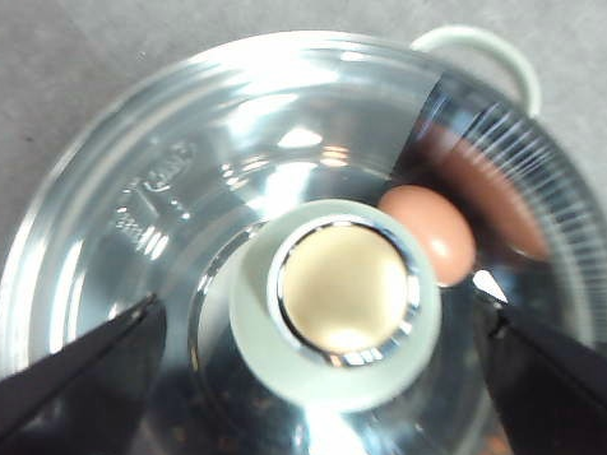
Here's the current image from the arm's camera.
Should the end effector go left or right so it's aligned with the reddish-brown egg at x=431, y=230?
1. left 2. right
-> 2
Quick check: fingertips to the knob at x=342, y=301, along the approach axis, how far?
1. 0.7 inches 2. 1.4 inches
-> 2
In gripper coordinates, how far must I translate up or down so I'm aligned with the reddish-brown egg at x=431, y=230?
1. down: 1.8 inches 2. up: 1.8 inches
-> 1
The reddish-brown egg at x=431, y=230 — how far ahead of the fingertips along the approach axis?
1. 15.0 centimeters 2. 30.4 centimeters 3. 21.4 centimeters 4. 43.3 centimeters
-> 1
